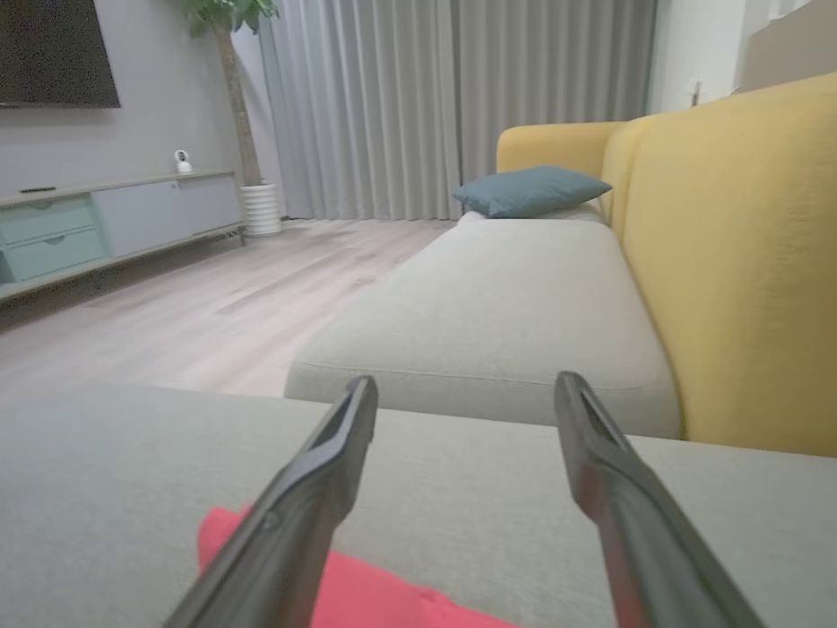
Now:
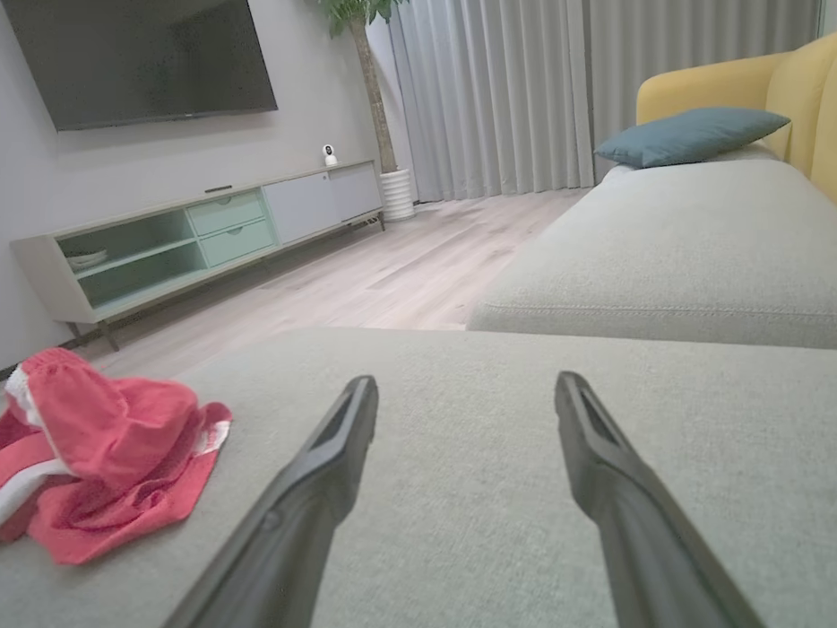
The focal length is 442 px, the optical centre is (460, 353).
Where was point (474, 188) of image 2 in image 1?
[347, 210]
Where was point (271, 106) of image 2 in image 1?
[113, 103]
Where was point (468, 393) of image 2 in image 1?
[222, 490]
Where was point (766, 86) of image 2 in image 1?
[603, 149]
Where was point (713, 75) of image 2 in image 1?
[560, 134]
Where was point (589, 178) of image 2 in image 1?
[458, 212]
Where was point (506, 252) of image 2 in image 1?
[370, 282]
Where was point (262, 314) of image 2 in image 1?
[82, 339]
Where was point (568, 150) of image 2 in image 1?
[439, 183]
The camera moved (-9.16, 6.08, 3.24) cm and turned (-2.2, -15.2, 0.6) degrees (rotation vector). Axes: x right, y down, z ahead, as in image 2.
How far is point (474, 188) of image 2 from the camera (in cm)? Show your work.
Match in image 1: (347, 210)
Lens distortion: small
Without the rotation = (347, 210) rotated by (2.2, 15.2, -0.6) degrees = (464, 196)
Shift in x = 464 − 474 = -10 px
Pixels from centre = 464 − 460 = 4 px
Depth = (focal length × move right − pixels from centre × move ahead) ÷ shift = (442 × (-9.16) − 4 × 3.24) ÷ (-10) = (-4048.72 − 12.96) ÷ (-10) = -4061.68 ÷ (-10) = 406.2 cm
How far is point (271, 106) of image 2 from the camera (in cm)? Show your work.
Match in image 1: (113, 103)
Lens distortion: too large to triangulate
Estimated depth ≈ 265.4 cm
